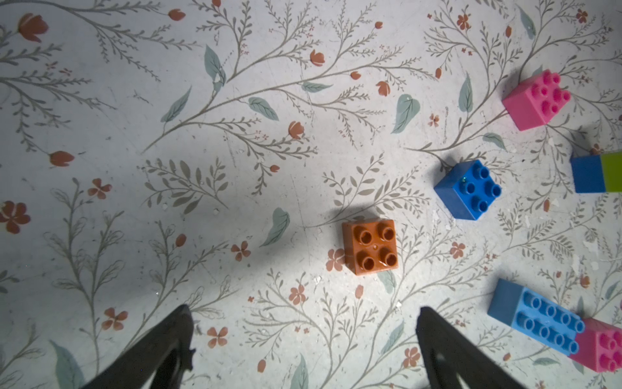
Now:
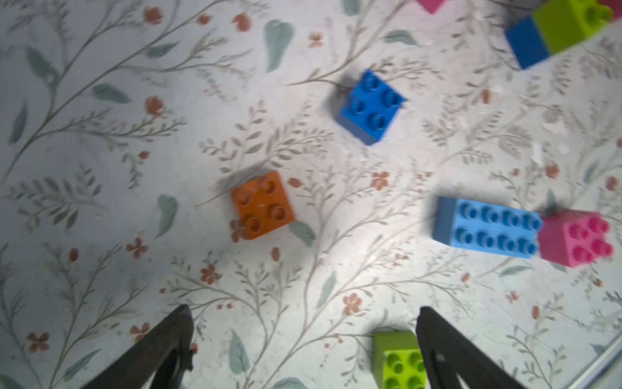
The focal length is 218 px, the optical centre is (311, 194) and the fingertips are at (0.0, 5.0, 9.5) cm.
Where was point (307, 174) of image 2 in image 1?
[402, 227]
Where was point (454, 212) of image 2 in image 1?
[519, 297]
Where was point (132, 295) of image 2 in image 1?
[221, 295]
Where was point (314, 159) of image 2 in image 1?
[411, 216]
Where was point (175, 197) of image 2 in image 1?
[289, 214]
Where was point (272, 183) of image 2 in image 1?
[390, 232]
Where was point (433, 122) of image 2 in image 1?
[506, 214]
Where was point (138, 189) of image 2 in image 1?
[259, 197]
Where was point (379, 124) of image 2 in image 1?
[480, 207]
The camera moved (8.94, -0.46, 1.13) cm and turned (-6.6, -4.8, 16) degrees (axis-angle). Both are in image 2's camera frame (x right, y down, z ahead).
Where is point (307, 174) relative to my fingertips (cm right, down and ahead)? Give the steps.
Match in image 1: (402, 227)
Lens distortion: small
Without the rotation = (402, 227) rotated by (6.6, 4.8, -16) degrees = (426, 173)
Parallax in x = 426 − 307 = 119 px
Pixels from centre = 426 − 311 = 115 px
Depth = (focal length × move right − pixels from centre × move ahead) ÷ parallax = (218 × 8.94 − 115 × 1.13) ÷ 119 = (1948.92 − 129.95) ÷ 119 = 1818.97 ÷ 119 = 15.3 cm
Right of the camera = (x − centre x) × depth ÷ focal length = (307 − 311) × 15.3 ÷ 218 = -0.3 cm
Down from the camera = (y − centre y) × depth ÷ focal length = (174 − 194) × 15.3 ÷ 218 = -1.4 cm
Offset = (right, down, depth) − fingertips = (-0.3, -1.4, 15.3) − (0.0, 5.0, 9.5) = (-0.3, -6.4, 5.8) cm
Between the fingers? no
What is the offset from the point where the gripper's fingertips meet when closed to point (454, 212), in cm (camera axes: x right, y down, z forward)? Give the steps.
Match in image 1: (519, 297)
Lens distortion: small
Without the rotation = (519, 297) rotated by (6.6, 4.8, -16) degrees = (568, 210)
Parallax in x = 568 − 454 = 114 px
Pixels from centre = 568 − 311 = 257 px
Depth = (focal length × move right − pixels from centre × move ahead) ÷ parallax = (218 × 8.94 − 257 × 1.13) ÷ 114 = (1948.92 − 290.41) ÷ 114 = 1658.51 ÷ 114 = 14.5 cm
Right of the camera = (x − centre x) × depth ÷ focal length = (454 − 311) × 14.5 ÷ 218 = 9.5 cm
Down from the camera = (y − centre y) × depth ÷ focal length = (212 − 194) × 14.5 ÷ 218 = 1.2 cm
Offset = (right, down, depth) − fingertips = (9.5, 1.2, 14.5) − (0.0, 5.0, 9.5) = (9.5, -3.8, 5.0) cm
Between the fingers? no
